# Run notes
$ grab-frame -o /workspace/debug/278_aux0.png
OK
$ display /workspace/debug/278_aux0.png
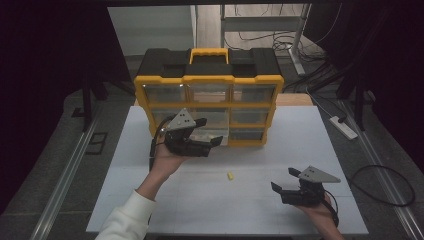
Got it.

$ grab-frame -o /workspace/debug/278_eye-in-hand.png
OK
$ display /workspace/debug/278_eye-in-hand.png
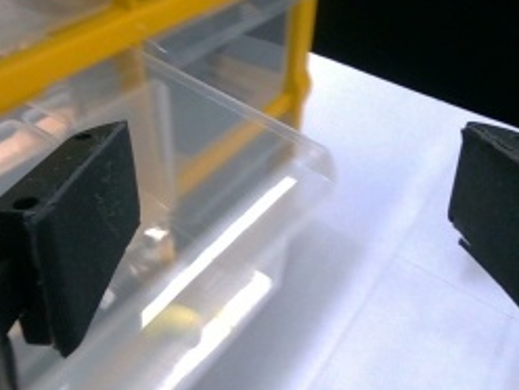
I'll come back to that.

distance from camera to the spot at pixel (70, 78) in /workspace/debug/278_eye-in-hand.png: 18 cm
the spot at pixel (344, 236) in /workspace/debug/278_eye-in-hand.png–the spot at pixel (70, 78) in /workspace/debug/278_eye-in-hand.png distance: 26 cm
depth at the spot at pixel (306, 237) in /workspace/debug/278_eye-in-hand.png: 37 cm
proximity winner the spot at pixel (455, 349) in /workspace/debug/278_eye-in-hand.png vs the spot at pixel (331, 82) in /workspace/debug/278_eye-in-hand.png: the spot at pixel (455, 349) in /workspace/debug/278_eye-in-hand.png
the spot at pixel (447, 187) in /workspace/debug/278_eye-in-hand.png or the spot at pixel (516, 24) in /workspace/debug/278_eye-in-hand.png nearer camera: the spot at pixel (447, 187) in /workspace/debug/278_eye-in-hand.png
